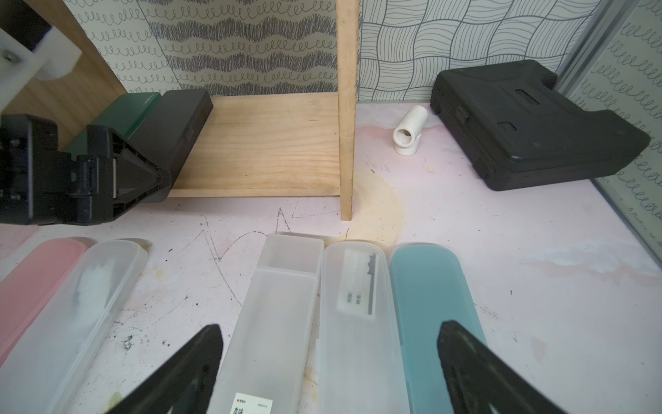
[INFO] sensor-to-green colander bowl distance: Not in this picture
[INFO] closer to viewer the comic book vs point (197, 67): Not in this picture
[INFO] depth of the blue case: 0.225m
